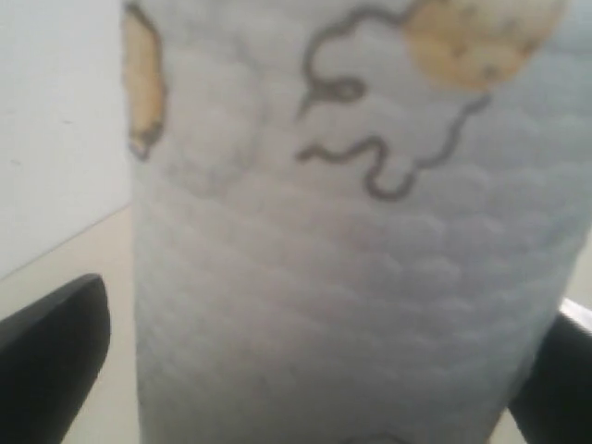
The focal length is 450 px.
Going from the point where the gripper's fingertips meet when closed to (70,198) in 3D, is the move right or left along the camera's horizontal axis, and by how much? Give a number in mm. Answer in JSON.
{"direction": "left", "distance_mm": 184}

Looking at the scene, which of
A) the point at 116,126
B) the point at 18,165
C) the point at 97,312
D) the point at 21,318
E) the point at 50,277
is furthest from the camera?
the point at 116,126

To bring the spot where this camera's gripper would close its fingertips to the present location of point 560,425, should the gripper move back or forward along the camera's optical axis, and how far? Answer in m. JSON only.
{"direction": "back", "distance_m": 0.030}

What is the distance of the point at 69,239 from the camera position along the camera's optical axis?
39.1 cm

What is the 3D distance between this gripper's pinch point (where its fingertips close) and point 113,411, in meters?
0.20

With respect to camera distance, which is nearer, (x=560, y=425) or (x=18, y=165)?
(x=560, y=425)

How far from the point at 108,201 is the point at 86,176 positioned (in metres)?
0.04

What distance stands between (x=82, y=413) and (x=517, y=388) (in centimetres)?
24.8

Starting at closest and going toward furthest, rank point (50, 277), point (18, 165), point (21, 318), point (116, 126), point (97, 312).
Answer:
point (21, 318) → point (97, 312) → point (18, 165) → point (50, 277) → point (116, 126)

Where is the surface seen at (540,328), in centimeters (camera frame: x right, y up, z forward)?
(5.2, -2.7, 9.7)

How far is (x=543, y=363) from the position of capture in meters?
0.10

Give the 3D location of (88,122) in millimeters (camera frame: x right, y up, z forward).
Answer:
(-162, 62, 362)

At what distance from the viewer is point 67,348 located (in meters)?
0.10

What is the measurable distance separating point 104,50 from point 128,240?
16.0cm

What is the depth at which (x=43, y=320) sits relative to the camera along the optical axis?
3.55 inches

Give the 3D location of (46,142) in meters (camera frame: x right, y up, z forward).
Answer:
(-0.179, 0.042, 0.333)

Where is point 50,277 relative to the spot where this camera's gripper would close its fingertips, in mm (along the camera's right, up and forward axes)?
(-187, -26, 230)

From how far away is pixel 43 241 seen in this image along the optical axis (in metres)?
0.37

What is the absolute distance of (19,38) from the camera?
0.939ft

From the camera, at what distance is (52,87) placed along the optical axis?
0.32 meters

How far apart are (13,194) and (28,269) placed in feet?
0.21

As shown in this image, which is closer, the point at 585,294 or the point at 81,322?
the point at 81,322

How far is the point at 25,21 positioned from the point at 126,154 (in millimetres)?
149

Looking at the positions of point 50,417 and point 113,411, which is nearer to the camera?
point 50,417

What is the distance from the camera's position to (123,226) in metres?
0.42

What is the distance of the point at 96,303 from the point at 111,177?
12.73 inches

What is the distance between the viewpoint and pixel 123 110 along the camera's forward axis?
1.290 ft
